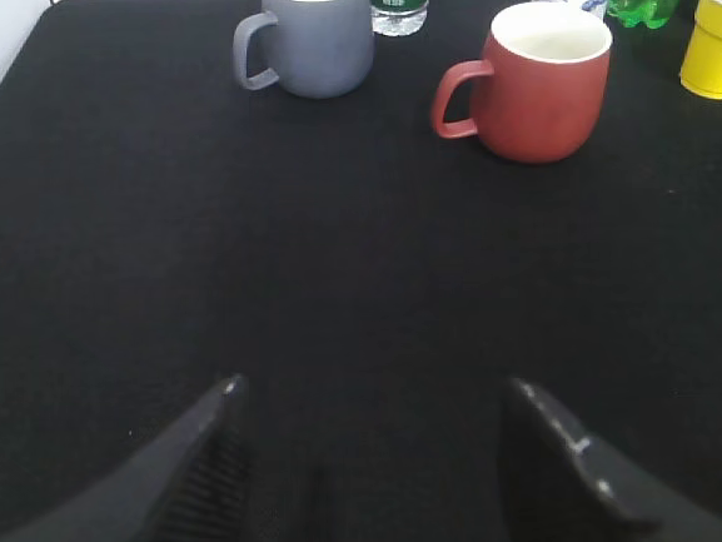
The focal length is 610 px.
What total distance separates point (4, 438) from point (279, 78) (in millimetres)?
316

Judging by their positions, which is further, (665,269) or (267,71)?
(267,71)

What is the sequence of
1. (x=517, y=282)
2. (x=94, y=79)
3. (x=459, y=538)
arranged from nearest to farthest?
(x=459, y=538) < (x=517, y=282) < (x=94, y=79)

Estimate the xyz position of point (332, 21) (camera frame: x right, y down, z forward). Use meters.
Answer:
(-0.021, -0.183, 0.449)

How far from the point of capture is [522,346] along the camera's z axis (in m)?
0.336

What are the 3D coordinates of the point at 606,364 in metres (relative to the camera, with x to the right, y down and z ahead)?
(0.129, 0.049, 0.329)

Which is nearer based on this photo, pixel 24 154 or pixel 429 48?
pixel 24 154

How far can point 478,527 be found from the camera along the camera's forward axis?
275mm

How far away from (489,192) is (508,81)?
0.073 m

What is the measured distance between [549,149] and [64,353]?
0.329 meters

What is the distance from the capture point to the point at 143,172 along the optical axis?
17.10 inches

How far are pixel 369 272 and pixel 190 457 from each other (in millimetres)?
291

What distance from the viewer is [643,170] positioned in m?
0.434

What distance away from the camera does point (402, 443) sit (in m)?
0.300

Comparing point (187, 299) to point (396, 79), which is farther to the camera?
point (396, 79)

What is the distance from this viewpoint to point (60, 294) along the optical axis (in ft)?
1.187

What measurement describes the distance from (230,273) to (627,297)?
233 mm

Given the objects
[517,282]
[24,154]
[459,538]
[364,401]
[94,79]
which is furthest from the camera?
[94,79]

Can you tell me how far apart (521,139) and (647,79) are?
174 mm

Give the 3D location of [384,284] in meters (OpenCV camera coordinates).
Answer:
(0.014, 0.008, 0.365)

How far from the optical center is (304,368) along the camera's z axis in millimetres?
327

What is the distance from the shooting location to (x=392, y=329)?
343 millimetres

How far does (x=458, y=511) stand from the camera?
279mm
